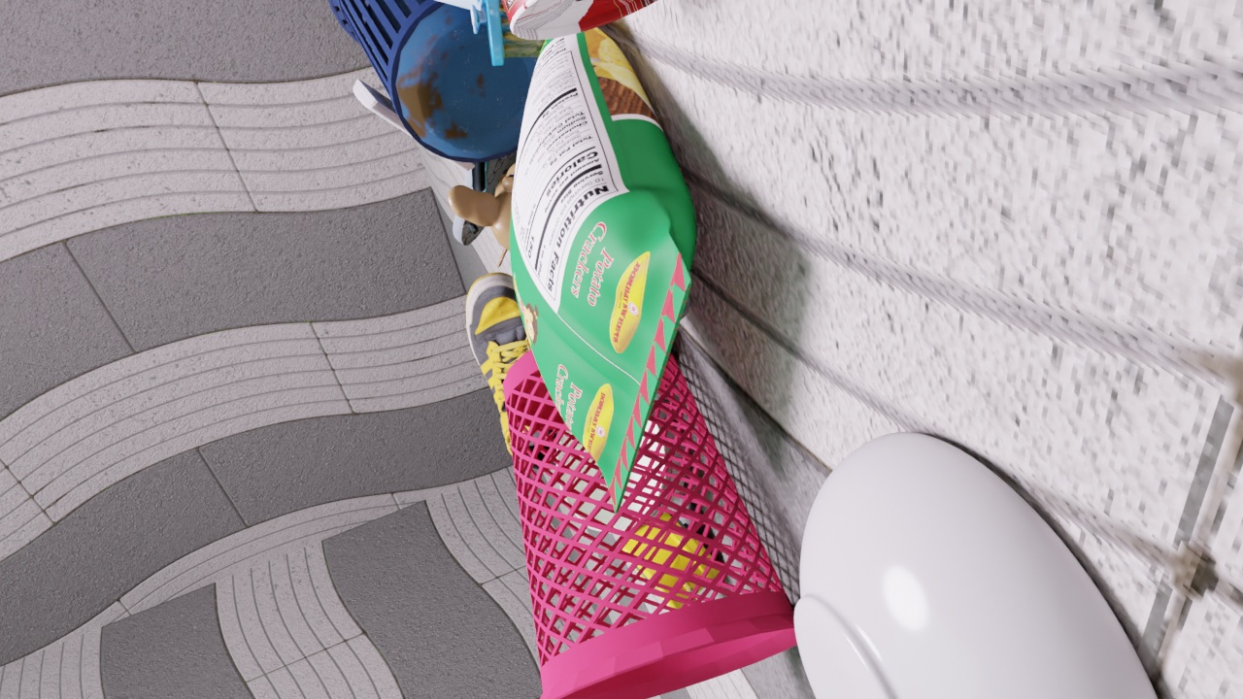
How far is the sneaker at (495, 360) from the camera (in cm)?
101.8
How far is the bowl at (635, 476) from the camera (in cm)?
74.6
